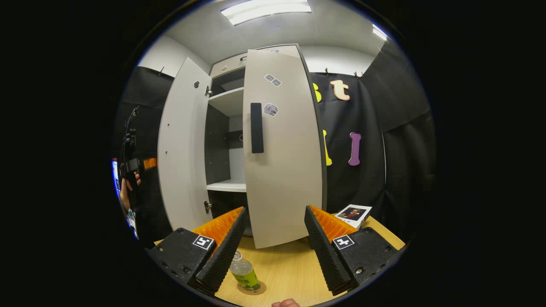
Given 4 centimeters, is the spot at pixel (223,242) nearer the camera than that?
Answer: no
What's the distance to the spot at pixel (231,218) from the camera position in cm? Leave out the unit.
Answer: 11.5
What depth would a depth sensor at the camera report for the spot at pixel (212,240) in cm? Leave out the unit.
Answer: 6.8
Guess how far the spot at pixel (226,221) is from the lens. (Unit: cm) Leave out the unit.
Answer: 10.8
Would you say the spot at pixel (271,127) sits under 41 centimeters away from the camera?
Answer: yes
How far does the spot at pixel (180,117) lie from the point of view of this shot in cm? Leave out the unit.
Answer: 32.4
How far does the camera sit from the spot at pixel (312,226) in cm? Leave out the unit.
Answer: 11.0
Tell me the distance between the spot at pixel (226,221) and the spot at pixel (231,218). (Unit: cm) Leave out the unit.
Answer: 0.8
